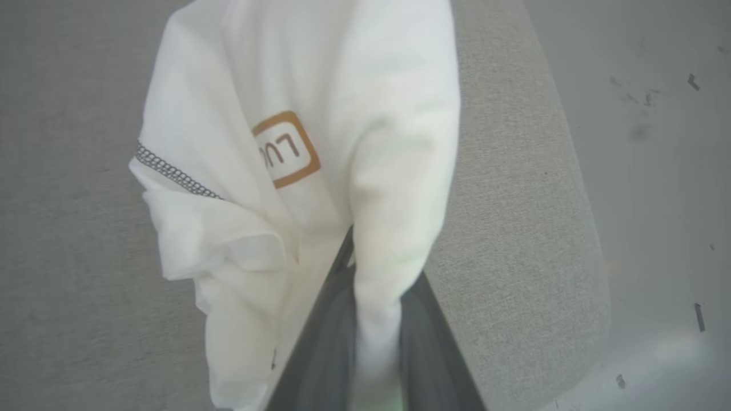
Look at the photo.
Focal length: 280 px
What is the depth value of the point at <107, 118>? It's 155 mm away.
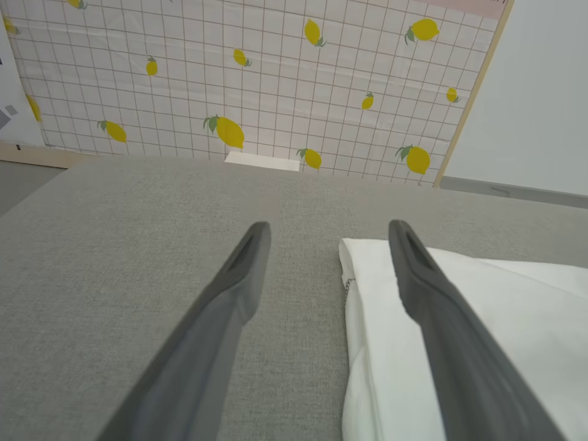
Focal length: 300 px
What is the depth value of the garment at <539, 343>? It's 215 mm away.
